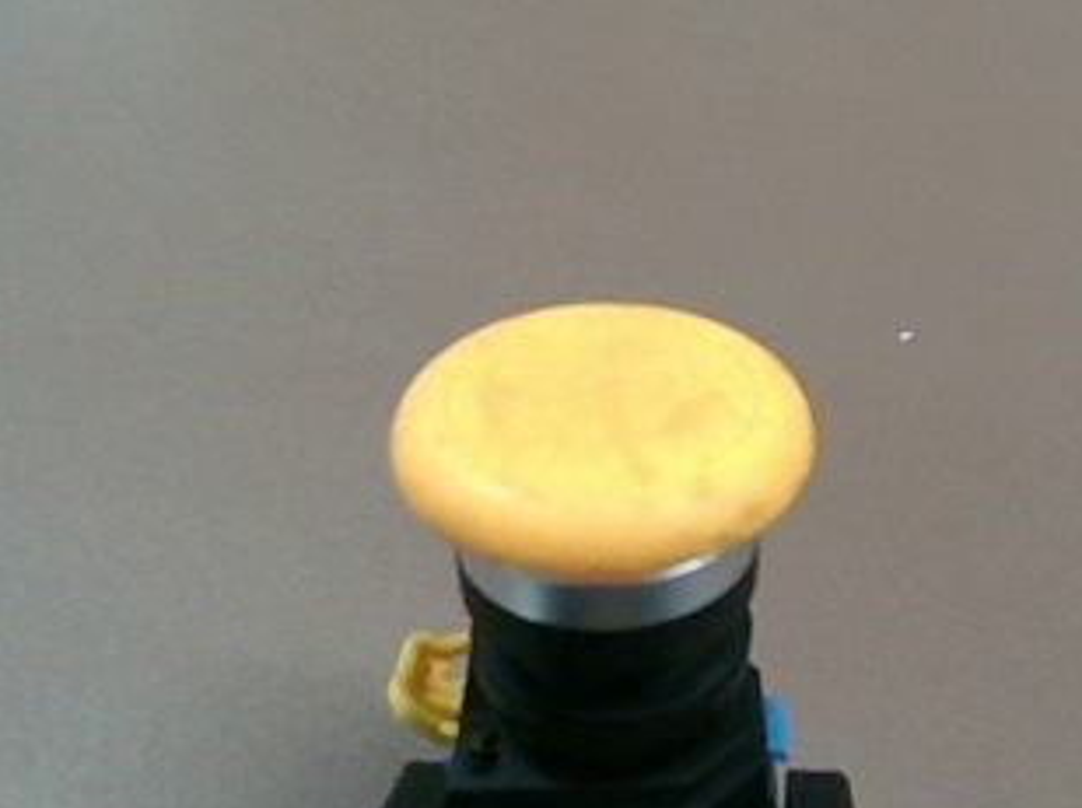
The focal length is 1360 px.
Grasp planning: width of the orange-capped button? In m, please.
around 0.038 m
Estimate depth: the orange-capped button. In m, please.
around 0.119 m
